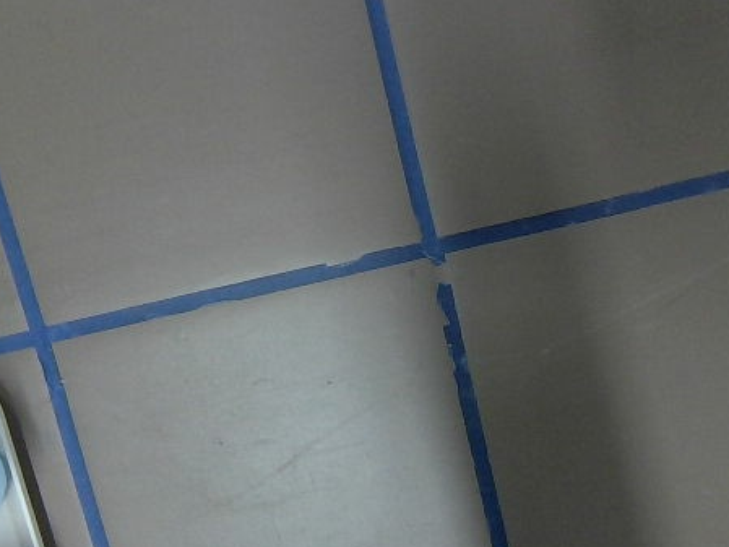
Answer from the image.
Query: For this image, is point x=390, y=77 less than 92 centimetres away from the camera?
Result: Yes.
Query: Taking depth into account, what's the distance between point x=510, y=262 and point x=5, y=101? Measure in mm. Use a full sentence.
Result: A straight line from point x=510, y=262 to point x=5, y=101 would be 305 millimetres long.
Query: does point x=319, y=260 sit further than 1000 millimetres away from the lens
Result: No.
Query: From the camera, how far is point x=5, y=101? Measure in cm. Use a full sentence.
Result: The depth of point x=5, y=101 is 44.5 centimetres.
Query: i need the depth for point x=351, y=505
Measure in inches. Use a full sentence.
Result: Point x=351, y=505 has a depth from the camera of 17.9 inches.
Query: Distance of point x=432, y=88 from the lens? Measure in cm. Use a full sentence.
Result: The estimated depth of point x=432, y=88 from the camera is 43.3 centimetres.
